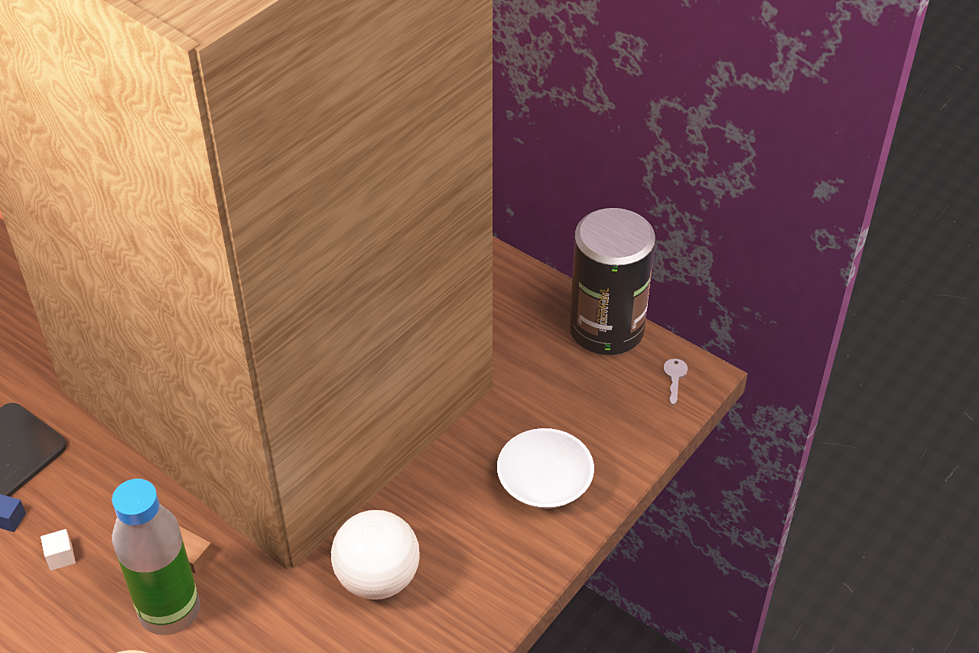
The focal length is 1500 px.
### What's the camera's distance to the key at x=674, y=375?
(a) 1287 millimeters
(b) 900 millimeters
(a)

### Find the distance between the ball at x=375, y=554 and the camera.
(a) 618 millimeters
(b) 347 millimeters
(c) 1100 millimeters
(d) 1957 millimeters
(c)

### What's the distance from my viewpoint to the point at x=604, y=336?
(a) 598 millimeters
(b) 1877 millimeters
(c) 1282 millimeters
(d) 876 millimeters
(c)

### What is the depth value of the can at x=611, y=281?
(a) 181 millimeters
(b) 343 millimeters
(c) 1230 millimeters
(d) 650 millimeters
(c)

